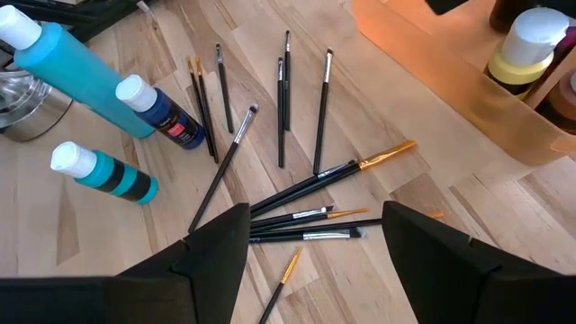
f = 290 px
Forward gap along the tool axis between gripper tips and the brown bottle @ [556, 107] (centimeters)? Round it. 9 centimeters
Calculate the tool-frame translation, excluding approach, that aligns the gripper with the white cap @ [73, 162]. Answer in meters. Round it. 0.19 meters to the left, then 0.03 meters down
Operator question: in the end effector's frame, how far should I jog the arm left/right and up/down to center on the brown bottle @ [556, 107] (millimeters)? 158 millimeters to the right, then 23 millimeters up
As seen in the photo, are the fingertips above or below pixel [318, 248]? above
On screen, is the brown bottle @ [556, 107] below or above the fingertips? above
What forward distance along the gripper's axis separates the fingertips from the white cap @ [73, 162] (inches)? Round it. 5 inches
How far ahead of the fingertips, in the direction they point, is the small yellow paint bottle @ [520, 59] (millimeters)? 102 millimeters
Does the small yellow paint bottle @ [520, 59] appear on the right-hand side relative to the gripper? yes
